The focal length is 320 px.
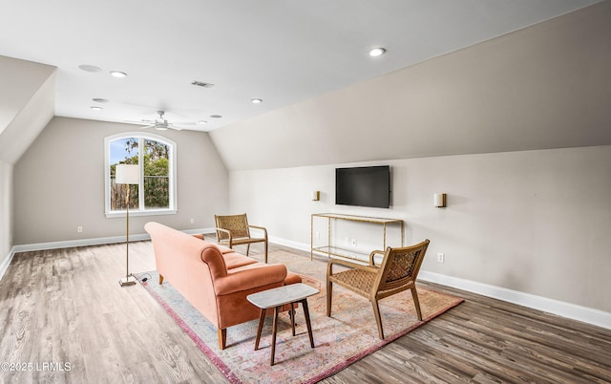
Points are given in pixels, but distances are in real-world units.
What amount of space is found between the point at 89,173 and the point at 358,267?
20.0ft

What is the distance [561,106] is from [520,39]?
82 cm

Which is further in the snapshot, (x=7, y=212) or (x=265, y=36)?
(x=7, y=212)

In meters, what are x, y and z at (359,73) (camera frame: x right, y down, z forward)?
(0.60, -1.32, 3.52)

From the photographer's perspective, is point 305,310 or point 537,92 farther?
point 537,92

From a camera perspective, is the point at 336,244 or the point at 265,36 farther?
the point at 336,244

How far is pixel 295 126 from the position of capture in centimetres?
537

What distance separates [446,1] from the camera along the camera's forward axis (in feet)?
6.99

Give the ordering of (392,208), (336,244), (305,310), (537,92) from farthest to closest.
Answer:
(336,244), (392,208), (537,92), (305,310)

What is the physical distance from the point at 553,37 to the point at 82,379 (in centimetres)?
428

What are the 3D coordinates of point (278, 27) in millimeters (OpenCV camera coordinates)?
(-216, -1306, 2508)

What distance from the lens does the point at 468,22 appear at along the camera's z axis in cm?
240

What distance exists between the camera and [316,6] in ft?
7.23

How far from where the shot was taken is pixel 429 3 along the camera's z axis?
2156 millimetres

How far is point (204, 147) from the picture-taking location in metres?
7.96

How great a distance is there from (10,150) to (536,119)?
21.7ft

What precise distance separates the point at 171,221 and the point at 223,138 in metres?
2.36

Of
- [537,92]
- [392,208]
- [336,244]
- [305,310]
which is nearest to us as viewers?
[305,310]

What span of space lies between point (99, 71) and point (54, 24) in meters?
1.05

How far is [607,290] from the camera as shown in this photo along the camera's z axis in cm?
298

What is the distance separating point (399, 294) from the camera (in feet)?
12.3

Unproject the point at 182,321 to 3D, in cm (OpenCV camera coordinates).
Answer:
(-118, 124, 303)

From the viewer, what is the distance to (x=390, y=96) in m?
3.84
